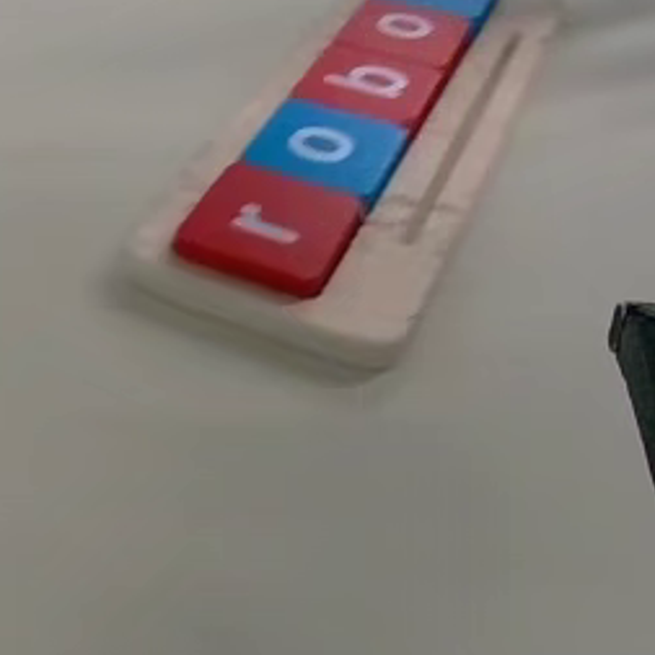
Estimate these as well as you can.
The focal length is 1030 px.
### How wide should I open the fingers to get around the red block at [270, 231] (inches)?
about 1.2 inches

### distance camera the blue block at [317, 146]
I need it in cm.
about 23.6 centimetres

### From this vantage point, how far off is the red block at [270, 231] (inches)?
about 8.3 inches

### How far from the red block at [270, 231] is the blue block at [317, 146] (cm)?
about 3.5 centimetres

